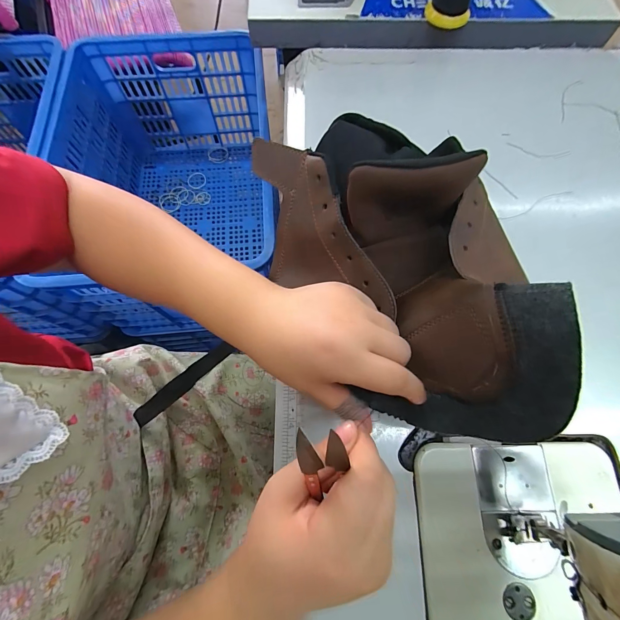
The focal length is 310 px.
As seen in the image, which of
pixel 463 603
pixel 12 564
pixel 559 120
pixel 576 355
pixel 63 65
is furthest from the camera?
pixel 63 65

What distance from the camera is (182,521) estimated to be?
1.235 feet

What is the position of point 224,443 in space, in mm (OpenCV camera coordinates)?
(-119, 187, 434)

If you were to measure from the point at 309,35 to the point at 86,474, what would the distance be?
0.580 metres

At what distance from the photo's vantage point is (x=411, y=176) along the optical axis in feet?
0.668

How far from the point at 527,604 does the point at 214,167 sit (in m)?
1.018

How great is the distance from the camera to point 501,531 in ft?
0.860

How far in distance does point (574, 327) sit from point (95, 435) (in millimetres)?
315

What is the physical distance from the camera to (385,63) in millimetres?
435

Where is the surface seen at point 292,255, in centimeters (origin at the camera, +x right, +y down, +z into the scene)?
(-1.6, -5.0, 28.3)

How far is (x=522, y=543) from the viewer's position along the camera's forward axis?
0.256 m

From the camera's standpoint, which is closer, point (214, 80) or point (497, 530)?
point (497, 530)

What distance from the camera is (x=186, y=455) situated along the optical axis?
40.8 cm

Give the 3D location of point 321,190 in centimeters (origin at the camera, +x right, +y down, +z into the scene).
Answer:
(0.9, -9.8, 25.6)

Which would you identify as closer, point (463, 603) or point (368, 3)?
point (463, 603)

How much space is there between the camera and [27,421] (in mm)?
189

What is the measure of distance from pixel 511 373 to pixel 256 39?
0.549 metres

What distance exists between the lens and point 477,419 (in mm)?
210

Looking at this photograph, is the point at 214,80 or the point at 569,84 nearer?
the point at 569,84

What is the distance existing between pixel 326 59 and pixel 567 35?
0.357 m

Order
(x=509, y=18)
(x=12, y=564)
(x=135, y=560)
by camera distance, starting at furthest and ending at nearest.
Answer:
(x=509, y=18), (x=135, y=560), (x=12, y=564)

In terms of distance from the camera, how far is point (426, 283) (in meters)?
0.249

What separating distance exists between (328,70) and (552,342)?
0.453 m
